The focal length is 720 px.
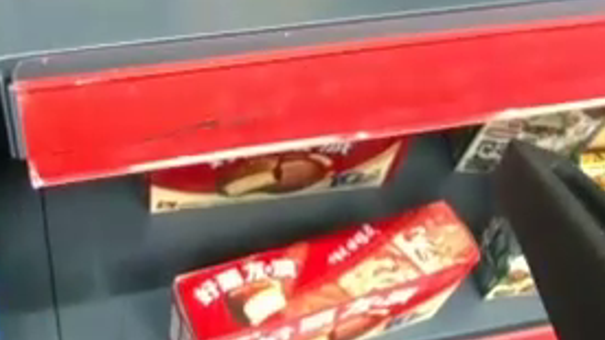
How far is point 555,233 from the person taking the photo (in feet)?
0.365

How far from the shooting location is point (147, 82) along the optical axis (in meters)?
0.235

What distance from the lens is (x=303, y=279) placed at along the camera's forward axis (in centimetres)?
51.8

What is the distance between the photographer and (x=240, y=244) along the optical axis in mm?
637

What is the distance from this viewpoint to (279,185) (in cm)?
65.9

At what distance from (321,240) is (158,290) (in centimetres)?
15.7

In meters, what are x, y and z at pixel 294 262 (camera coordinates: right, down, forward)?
(-0.008, 0.066, 0.523)

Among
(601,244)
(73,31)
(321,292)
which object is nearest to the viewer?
(601,244)

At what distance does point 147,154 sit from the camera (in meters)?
0.244

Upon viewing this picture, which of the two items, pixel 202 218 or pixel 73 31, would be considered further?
pixel 202 218

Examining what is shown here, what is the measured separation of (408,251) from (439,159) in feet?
0.653

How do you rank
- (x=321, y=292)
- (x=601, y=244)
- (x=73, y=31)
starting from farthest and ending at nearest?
(x=321, y=292)
(x=73, y=31)
(x=601, y=244)

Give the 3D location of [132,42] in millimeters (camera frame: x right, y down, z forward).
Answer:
(-58, -43, 235)

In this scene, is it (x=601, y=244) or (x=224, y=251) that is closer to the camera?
(x=601, y=244)

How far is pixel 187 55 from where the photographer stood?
0.242m

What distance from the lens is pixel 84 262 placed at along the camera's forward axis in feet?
1.964

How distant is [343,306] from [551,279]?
0.418 metres

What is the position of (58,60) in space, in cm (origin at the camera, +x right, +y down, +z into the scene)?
(-8.1, -3.7, 22.7)

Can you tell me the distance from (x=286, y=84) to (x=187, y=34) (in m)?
0.038

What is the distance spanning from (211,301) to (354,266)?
108 mm

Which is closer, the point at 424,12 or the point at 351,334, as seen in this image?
the point at 424,12

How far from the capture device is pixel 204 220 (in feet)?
2.107

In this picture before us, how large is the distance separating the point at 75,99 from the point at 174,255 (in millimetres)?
404
